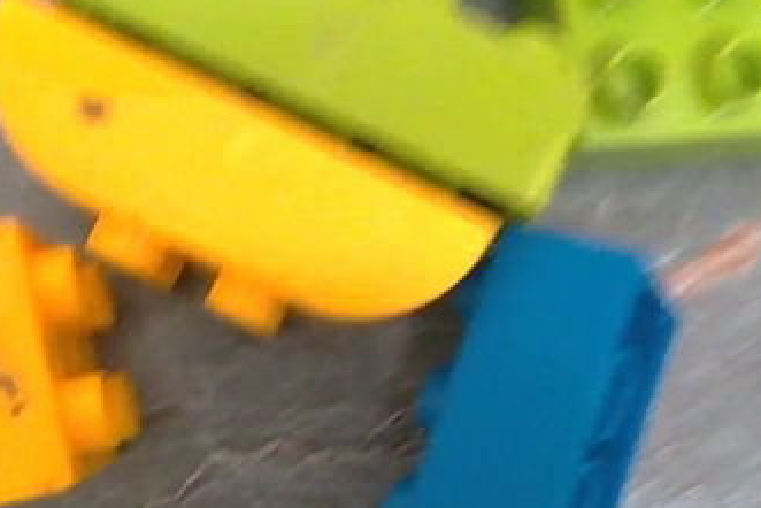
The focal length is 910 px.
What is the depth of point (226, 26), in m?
0.106
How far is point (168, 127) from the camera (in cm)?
10.5
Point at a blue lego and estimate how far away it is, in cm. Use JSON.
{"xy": [534, 417], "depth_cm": 11.2}
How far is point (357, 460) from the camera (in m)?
0.139
